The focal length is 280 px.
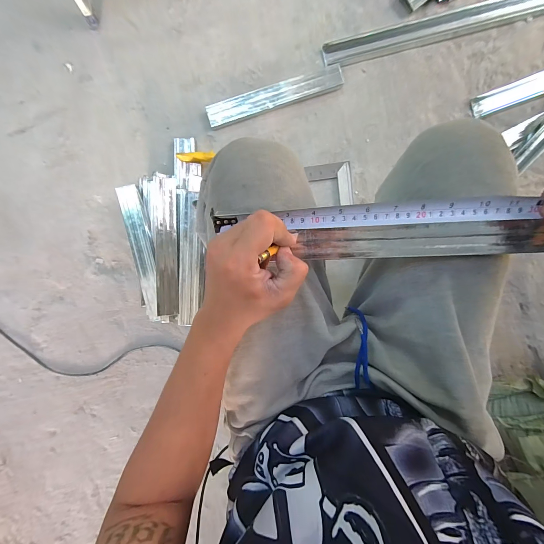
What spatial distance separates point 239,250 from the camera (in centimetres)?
21.3

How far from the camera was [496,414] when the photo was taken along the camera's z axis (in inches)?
25.67

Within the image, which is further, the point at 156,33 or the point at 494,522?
the point at 156,33

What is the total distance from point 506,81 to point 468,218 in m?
0.677

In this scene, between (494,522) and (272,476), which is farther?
(272,476)

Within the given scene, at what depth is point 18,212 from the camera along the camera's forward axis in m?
0.740

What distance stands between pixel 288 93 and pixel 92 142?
1.677ft

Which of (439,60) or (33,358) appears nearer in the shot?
(439,60)

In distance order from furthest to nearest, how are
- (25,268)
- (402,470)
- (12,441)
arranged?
(12,441)
(25,268)
(402,470)

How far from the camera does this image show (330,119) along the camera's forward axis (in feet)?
2.240

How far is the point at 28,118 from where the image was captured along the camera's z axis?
0.713m

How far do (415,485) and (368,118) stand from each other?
2.362ft

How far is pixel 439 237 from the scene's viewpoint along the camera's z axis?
10.64 inches

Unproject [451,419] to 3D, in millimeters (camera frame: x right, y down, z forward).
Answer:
(209, 172, 322)

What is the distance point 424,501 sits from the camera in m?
0.208

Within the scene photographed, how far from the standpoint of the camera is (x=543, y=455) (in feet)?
1.737

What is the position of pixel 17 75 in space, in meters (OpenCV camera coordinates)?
(-0.645, -0.498, 0.701)

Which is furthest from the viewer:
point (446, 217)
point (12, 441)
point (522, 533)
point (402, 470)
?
point (12, 441)

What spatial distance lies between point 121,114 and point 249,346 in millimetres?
703

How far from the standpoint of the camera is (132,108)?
2.286 feet

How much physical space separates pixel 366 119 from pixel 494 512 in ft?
2.390

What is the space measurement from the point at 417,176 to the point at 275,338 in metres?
0.235

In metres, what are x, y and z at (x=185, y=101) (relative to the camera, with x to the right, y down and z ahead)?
(-0.218, -0.428, 0.695)
